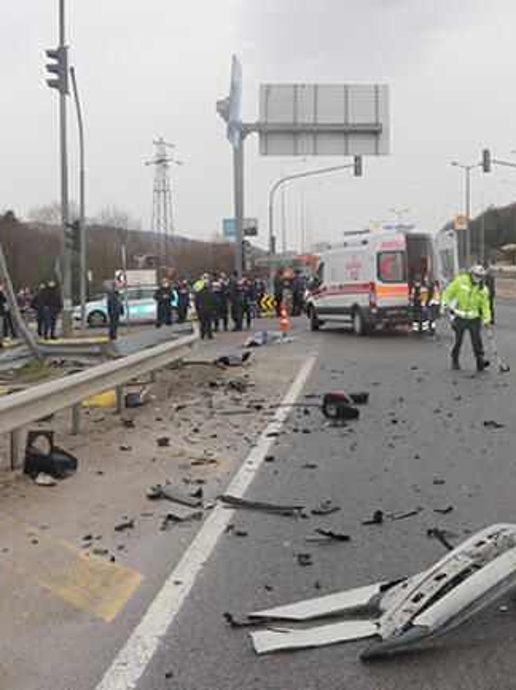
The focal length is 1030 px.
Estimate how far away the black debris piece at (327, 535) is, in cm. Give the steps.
Edges: (310, 535), (351, 538)
Physical size ≈ 24.2 cm
Size in pixels = √((351 − 310)² + (538 − 535)²) = 41 px
Distance = focal length × physical size ÷ size in pixels = 1030 × 24.2 ÷ 41 = 608.0 cm
